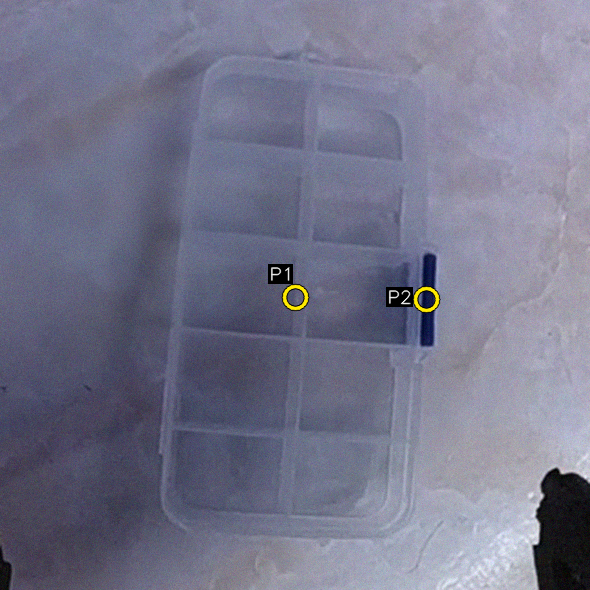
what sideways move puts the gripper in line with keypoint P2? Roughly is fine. Should be 4cm to the right.
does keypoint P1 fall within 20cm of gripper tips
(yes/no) yes
